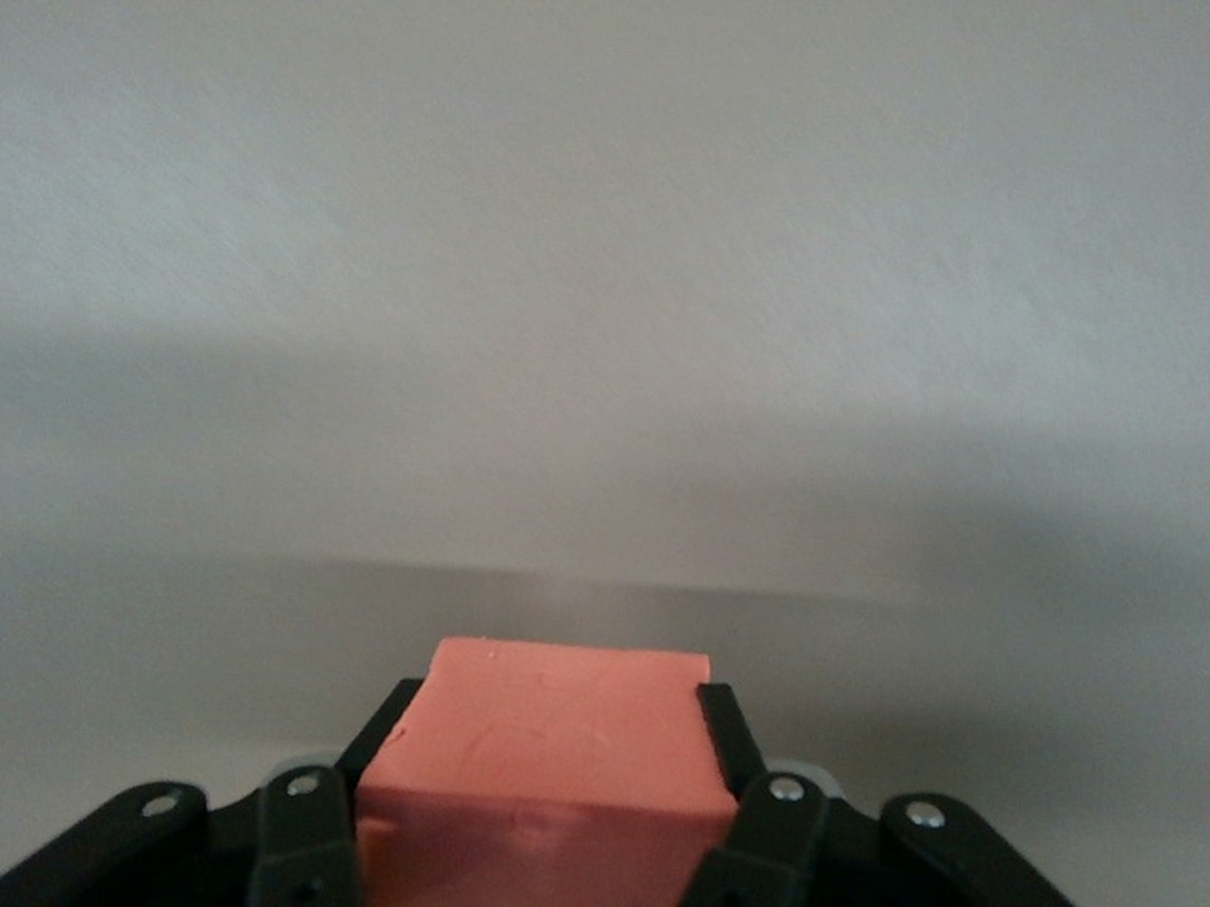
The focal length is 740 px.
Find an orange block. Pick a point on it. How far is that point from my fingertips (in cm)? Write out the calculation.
Where the fingertips would meet: pixel (564, 738), depth ≈ 16.4 cm
Orange block: pixel (543, 773), depth ≈ 11.8 cm
Ahead = object depth − fingertip depth = 11.8 − 16.4 = -4.6 cm
Right of the fingertips ≈ -0.1 cm
Down from the fingertips ≈ -1.2 cm
Distance = √(ahead² + right² + down²) = √((-4.6)² + (-0.1)² + (-1.2)²) = 4.8 cm
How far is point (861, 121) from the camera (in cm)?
23.7
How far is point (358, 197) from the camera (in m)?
0.23
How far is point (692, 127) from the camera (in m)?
0.23
